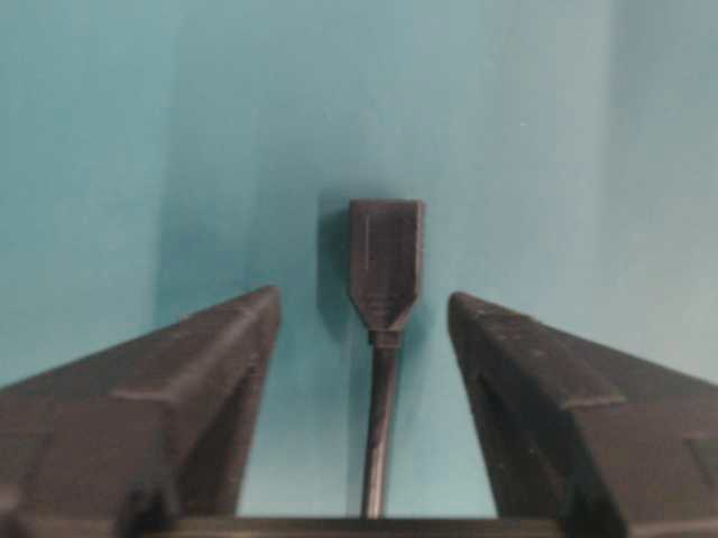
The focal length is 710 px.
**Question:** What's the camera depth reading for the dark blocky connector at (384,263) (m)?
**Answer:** Roughly 0.172 meters.

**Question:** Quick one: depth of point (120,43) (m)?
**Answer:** Roughly 0.179 meters.

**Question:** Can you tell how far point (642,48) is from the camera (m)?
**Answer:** Roughly 0.184 meters.

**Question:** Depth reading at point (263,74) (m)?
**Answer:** Roughly 0.180 meters.

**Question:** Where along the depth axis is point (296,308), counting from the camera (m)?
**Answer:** Roughly 0.182 meters.

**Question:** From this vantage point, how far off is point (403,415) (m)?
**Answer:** Roughly 0.185 meters.

